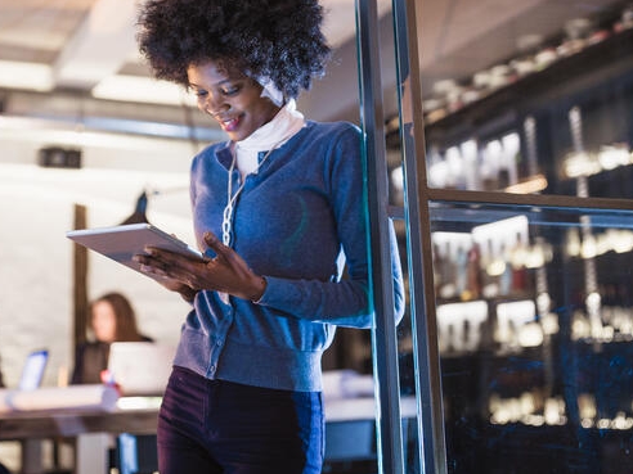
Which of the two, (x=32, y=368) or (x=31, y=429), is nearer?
(x=31, y=429)

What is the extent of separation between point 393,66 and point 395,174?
11.5 inches

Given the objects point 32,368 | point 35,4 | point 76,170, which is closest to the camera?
point 32,368

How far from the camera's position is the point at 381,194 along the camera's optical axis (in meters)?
1.74

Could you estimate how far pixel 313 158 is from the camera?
1555 mm

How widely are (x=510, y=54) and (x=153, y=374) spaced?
148 cm

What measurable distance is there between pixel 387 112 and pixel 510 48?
60 centimetres

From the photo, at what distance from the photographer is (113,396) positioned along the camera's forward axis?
2.96m

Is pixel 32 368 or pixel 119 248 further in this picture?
pixel 32 368

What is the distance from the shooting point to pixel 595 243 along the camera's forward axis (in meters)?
2.10

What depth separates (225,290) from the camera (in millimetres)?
1403

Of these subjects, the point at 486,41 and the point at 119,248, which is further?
the point at 486,41

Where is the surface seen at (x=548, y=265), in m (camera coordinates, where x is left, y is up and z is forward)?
(-0.53, -0.06, 2.05)

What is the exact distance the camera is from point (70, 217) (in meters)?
7.19

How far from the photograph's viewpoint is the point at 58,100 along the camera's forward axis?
631cm

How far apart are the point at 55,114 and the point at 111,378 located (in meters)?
3.54

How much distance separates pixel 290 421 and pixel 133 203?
20.7 ft

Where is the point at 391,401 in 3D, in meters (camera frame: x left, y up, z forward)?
(-0.14, -0.32, 1.73)

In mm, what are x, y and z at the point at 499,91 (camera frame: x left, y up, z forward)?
(-502, 399, 2472)

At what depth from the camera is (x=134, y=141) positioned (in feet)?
22.7

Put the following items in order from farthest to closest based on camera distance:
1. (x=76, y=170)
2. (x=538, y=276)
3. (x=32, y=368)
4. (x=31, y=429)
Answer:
1. (x=76, y=170)
2. (x=32, y=368)
3. (x=31, y=429)
4. (x=538, y=276)

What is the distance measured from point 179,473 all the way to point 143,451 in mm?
1434

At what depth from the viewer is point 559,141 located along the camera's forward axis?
227 centimetres
